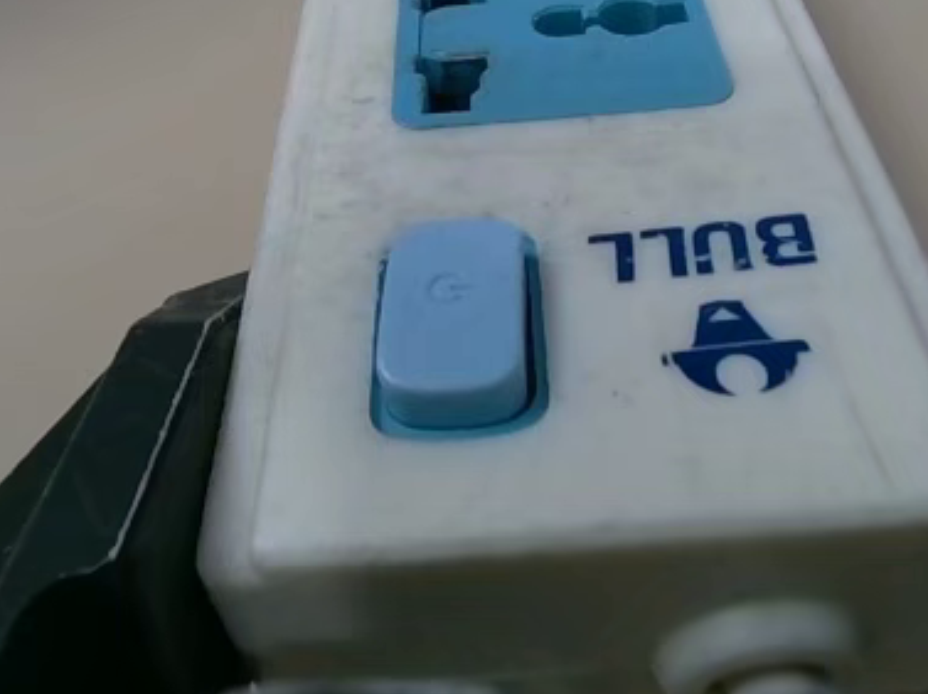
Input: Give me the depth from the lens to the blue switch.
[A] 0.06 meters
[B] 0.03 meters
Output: [A] 0.06 meters
